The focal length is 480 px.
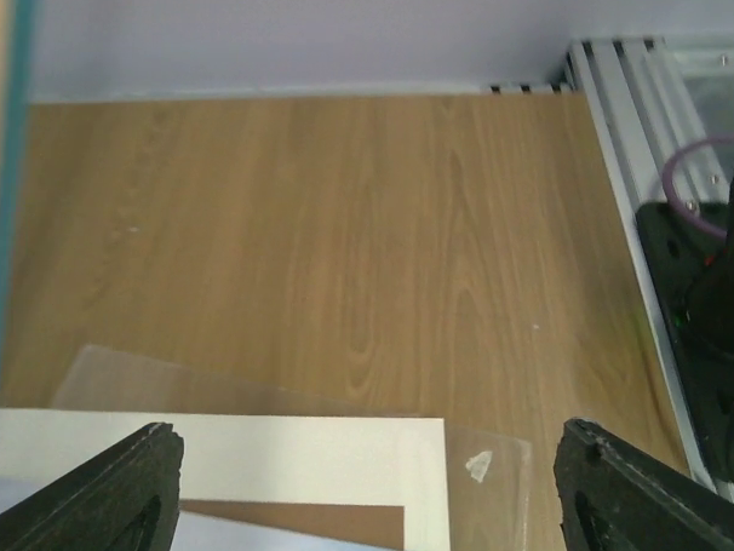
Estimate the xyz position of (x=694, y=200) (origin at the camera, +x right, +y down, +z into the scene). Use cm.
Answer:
(25.4, -5.8, 36.8)

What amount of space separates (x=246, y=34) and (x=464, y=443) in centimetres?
42.9

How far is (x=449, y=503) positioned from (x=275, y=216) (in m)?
0.247

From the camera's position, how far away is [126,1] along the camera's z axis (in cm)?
45.1

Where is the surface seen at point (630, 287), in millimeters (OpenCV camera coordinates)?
(188, 9, 338)

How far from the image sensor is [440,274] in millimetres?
352

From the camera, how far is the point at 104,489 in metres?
0.069

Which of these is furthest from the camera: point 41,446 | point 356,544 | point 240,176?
point 240,176

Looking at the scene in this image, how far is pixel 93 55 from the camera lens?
49.7cm

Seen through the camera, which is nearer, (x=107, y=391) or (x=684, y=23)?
(x=107, y=391)

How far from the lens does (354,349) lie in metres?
0.325

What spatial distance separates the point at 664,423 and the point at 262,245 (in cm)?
30.1

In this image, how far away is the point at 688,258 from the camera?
33.7 centimetres

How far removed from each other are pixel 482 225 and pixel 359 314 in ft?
0.398

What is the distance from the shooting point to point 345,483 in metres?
0.281

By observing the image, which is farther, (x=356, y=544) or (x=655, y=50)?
(x=655, y=50)

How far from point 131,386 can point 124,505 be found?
0.277 metres

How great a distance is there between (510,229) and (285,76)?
29.7cm

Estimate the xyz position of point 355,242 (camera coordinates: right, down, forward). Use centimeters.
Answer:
(-0.9, -2.5, 37.0)

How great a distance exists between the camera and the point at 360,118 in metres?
0.442

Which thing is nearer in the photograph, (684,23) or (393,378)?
(393,378)

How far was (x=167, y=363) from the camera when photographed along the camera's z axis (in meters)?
0.328

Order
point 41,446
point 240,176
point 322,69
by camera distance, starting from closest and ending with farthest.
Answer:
point 41,446
point 240,176
point 322,69
